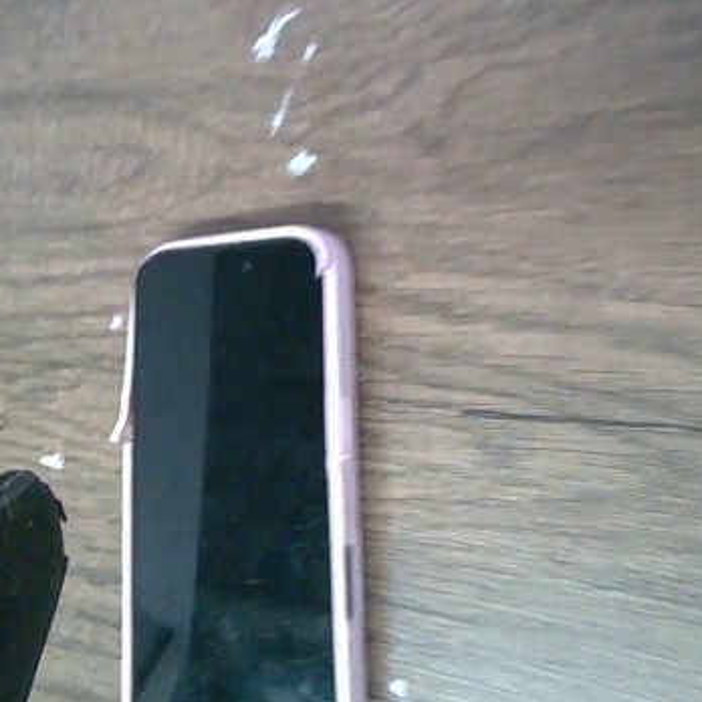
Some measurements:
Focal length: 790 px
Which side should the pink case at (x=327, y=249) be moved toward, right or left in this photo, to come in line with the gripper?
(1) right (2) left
(1)
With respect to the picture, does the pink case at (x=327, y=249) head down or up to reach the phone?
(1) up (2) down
(2)
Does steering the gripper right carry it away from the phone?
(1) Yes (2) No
(1)
